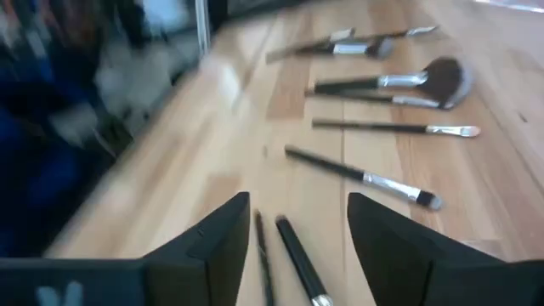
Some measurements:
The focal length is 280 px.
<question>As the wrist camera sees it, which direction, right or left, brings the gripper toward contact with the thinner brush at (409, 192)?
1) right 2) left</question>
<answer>1)</answer>
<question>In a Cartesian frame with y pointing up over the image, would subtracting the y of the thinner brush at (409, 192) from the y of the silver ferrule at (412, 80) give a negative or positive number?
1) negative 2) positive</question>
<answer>2)</answer>
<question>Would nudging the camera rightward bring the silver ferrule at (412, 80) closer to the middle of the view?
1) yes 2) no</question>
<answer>1)</answer>
